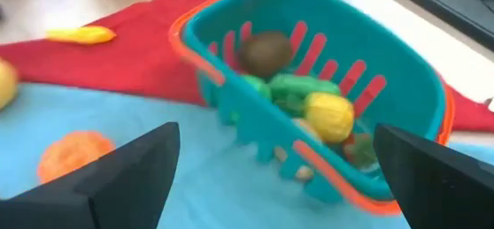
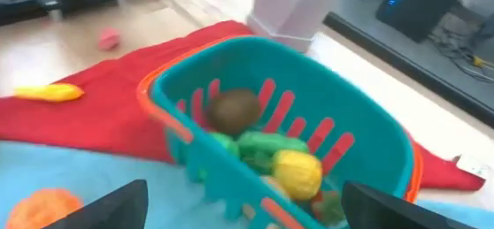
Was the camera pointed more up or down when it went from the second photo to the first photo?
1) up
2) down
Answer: 2) down
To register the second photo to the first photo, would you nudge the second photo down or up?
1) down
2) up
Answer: 2) up
